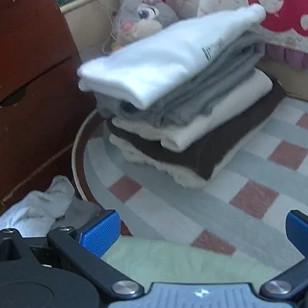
the spot at pixel (219, 103) distance from viewpoint: 43.8 centimeters.
the light green cloth near (162, 257) camera range: 41.3 centimeters.
Euclidean distance the light green cloth near (162, 257) to the white garment near (169, 58): 32.0 centimeters.
the white garment near (169, 58) camera range: 37.9 centimeters.
range the checked round rug near (284, 173) to the spot at pixel (279, 64): 32.3 centimeters.
proximity winner the spot at pixel (138, 184) vs the checked round rug near (284, 173): The checked round rug near (284, 173).
far object the spot at pixel (293, 139) vs the spot at pixel (279, 64): The spot at pixel (279, 64).
camera range to the spot at pixel (6, 5): 39.2 centimeters.
